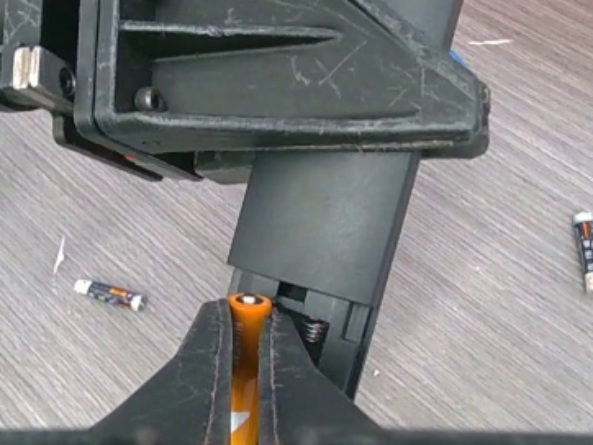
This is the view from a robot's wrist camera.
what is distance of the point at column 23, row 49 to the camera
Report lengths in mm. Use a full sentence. Relative to the camera, the point at column 23, row 49 sits at a depth of 134 millimeters.
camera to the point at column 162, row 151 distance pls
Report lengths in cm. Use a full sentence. Measured from the camera, the point at column 162, row 151 is 15.3 centimeters away.
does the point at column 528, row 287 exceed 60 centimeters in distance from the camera no
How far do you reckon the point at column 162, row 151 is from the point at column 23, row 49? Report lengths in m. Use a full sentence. From the point at column 162, row 151 to the point at column 23, row 49 it is 0.038 meters.
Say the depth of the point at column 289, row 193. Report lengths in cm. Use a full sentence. Along the camera's viewing axis, the point at column 289, row 193 is 14.9 centimeters out.
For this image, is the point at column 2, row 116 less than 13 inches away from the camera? no
